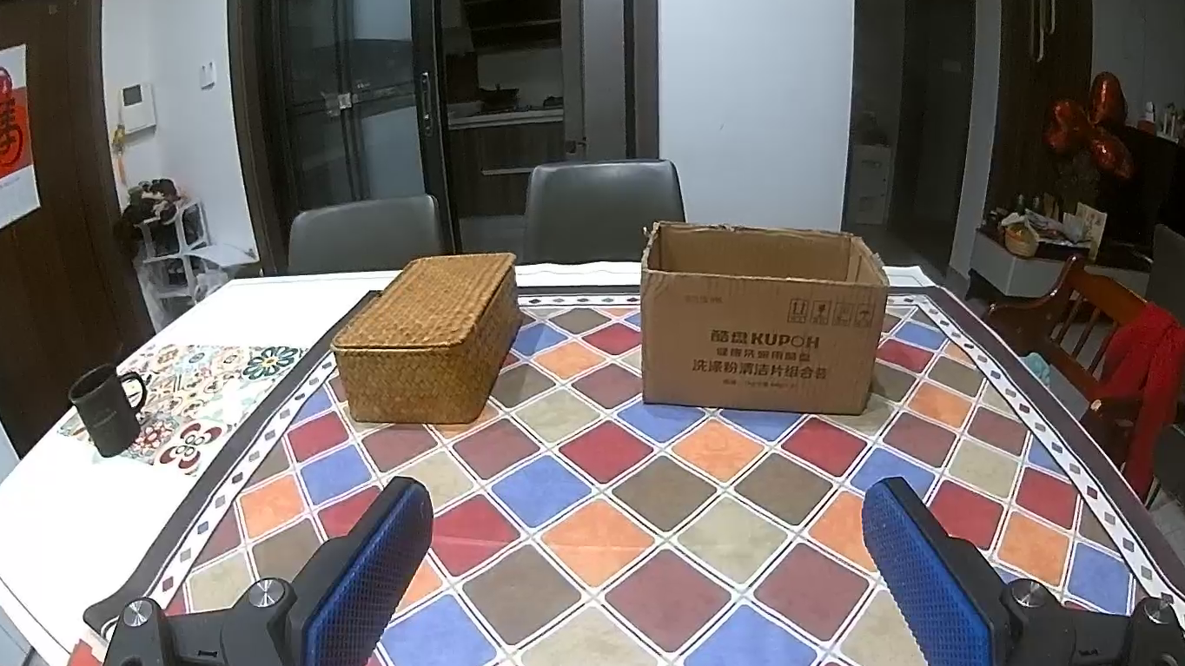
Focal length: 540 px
Ignore everything else; how wide is the open cardboard box?
Answer: 0.231m
What depth does the camera see the checkered tablecloth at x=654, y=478 at?
Answer: 0.458m
Find the distance between the open cardboard box and the camera.
Answer: 0.487m
